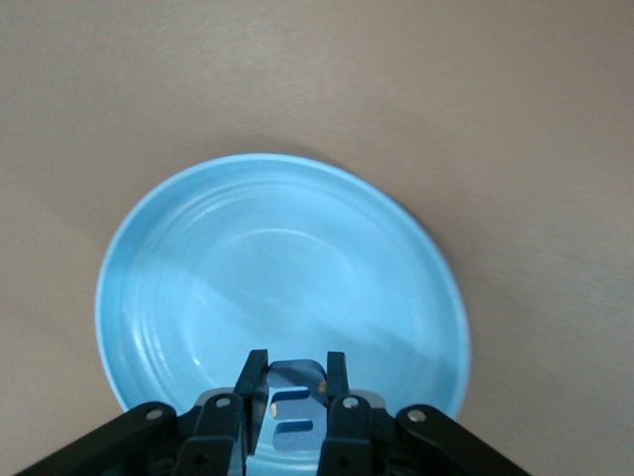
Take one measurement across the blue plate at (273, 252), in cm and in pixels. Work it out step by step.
True size ~ 18.3 cm
Edges: (98, 282), (455, 286)
Apparent size = sqrt((455 - 98)**2 + (286 - 282)**2) = 357 px
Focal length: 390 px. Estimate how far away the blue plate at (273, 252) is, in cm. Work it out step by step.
Distance = focal length * true size / apparent size = 390 * 18.3 / 357 = 20.0 cm
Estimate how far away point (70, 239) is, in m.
0.23
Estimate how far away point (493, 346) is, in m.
0.20
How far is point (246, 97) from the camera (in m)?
0.20
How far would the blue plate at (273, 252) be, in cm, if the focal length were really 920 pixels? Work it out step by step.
Distance = focal length * true size / apparent size = 920 * 18.3 / 357 = 47.2 cm
